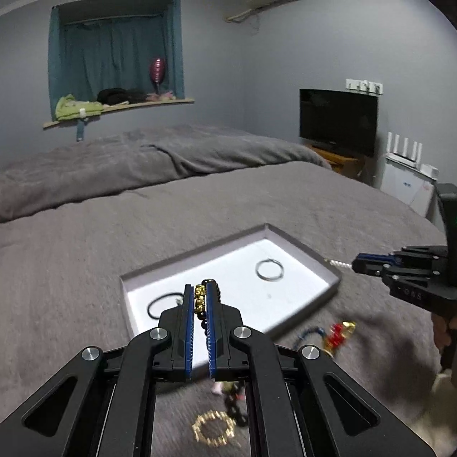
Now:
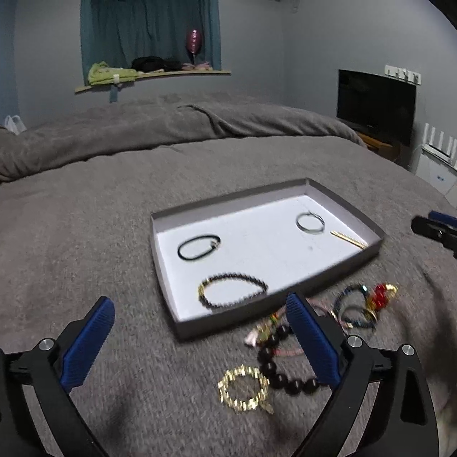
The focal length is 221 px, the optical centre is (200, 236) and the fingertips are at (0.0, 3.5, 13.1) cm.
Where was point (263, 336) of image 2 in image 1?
[227, 386]
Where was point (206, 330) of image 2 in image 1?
[178, 384]
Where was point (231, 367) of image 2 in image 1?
[202, 412]
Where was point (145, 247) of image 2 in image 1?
[118, 307]
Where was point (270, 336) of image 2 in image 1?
[233, 385]
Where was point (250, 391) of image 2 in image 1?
[219, 430]
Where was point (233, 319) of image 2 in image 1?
[199, 373]
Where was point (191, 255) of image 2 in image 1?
[159, 314]
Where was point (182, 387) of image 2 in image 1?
[164, 430]
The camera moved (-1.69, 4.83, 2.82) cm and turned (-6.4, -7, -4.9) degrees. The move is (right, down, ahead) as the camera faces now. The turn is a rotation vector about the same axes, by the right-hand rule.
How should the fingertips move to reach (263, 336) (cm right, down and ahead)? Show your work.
Match in image 1: (227, 386)
Lens distortion: too large to triangulate
Depth: about 17.8 cm
Right of the camera: about 5.6 cm
Down from the camera: about 9.0 cm
Offset = (right, down, depth) - fingertips = (5.6, 9.0, 17.8) - (0.0, 3.5, 13.1) = (5.6, 5.5, 4.7) cm
Between the fingers? no
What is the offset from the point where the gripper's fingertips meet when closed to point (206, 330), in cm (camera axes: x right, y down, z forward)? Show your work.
Match in image 1: (178, 384)
Lens distortion: too large to triangulate
Depth: about 18.9 cm
Right of the camera: about 0.5 cm
Down from the camera: about 8.7 cm
Offset = (right, down, depth) - fingertips = (0.5, 8.7, 18.9) - (0.0, 3.5, 13.1) = (0.5, 5.2, 5.8) cm
Between the fingers? no
